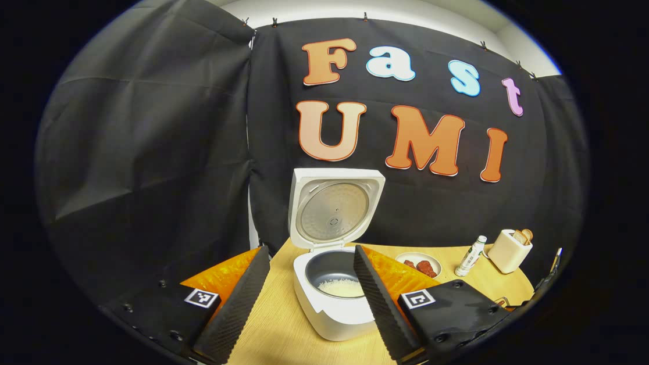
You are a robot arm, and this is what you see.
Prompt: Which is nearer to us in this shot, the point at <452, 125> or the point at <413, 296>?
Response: The point at <413, 296> sits closer.

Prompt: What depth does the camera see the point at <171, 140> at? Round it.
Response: 48 cm from the camera.

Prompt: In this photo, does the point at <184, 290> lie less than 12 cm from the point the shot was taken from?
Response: Yes.

